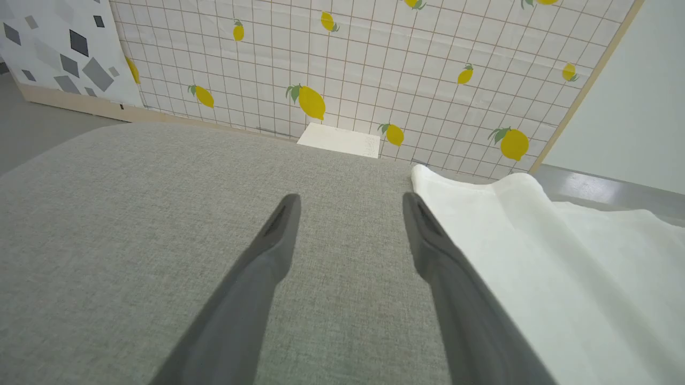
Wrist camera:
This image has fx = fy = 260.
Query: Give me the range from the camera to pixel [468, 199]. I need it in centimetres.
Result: 24.3 cm
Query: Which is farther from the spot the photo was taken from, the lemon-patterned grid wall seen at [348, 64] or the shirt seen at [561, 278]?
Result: The lemon-patterned grid wall
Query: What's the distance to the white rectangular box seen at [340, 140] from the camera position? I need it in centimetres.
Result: 76.5 cm
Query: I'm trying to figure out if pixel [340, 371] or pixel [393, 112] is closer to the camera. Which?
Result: Pixel [340, 371]
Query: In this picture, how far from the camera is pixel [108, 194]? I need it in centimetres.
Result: 19.4 cm
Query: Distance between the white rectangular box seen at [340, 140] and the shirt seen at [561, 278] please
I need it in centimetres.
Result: 63.7 cm
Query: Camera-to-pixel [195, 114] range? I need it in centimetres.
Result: 87.4 cm
